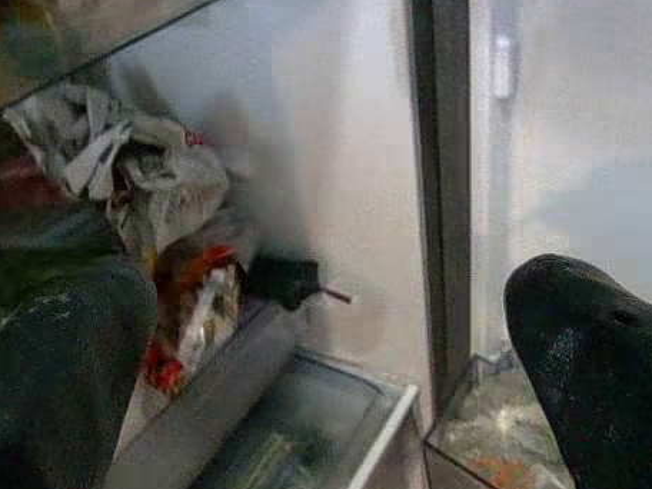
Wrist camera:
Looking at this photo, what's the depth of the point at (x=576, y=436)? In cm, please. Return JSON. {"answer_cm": 8.2}
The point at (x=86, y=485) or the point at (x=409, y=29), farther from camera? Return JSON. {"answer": "point at (x=409, y=29)"}
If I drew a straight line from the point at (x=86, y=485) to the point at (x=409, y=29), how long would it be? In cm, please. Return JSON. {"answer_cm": 34.5}
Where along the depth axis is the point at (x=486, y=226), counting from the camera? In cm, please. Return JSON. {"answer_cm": 41.2}
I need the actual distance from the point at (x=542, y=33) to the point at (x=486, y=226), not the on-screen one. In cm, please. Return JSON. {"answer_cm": 13.7}
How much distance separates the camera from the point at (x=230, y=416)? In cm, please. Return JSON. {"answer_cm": 55.5}
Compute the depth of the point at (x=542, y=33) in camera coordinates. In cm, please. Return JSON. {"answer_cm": 31.9}
